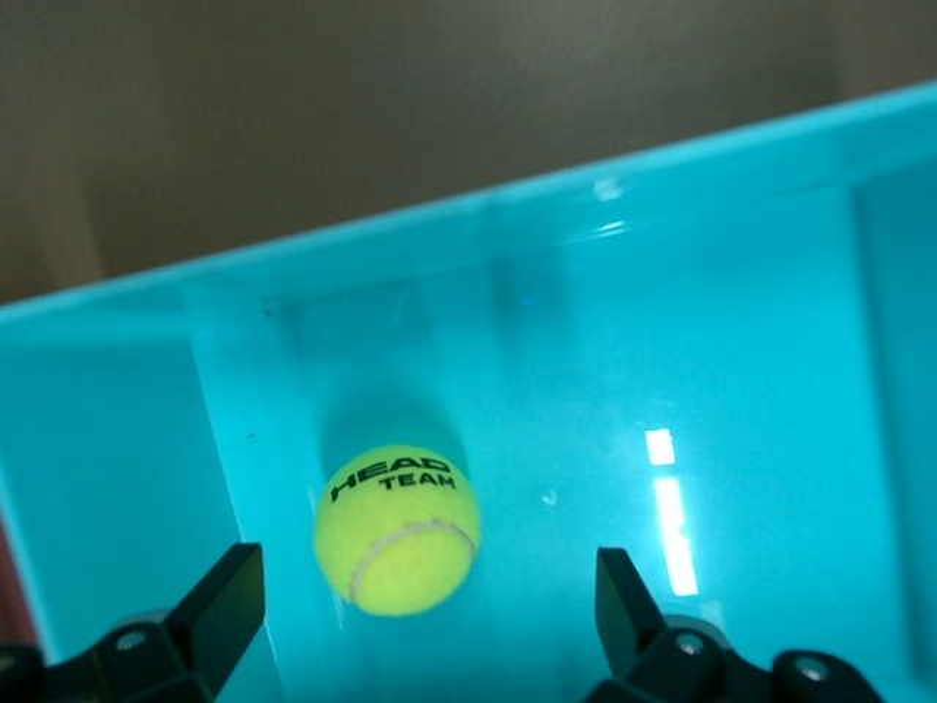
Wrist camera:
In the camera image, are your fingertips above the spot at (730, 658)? yes
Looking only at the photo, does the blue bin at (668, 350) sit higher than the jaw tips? yes
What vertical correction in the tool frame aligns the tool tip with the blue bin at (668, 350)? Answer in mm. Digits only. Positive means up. 53
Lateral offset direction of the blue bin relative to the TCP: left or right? right
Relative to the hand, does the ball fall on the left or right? left
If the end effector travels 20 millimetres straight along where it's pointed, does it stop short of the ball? yes
